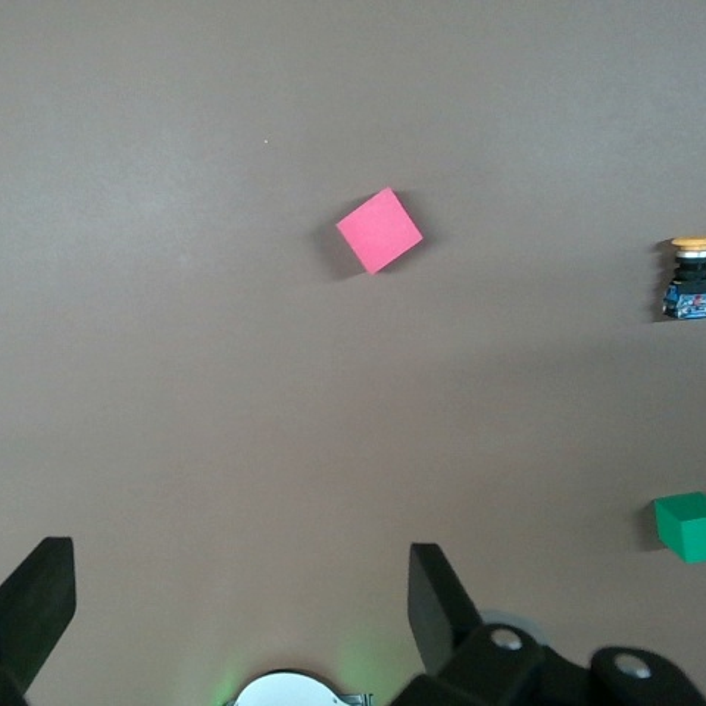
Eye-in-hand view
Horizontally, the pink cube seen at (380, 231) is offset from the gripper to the right.
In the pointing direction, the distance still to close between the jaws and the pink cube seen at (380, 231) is 39.3 cm.
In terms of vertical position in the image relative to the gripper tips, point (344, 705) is further down.
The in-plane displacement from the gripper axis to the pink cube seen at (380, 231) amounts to 10.7 cm right and 15.0 cm up.
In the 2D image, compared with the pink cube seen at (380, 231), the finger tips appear lower.
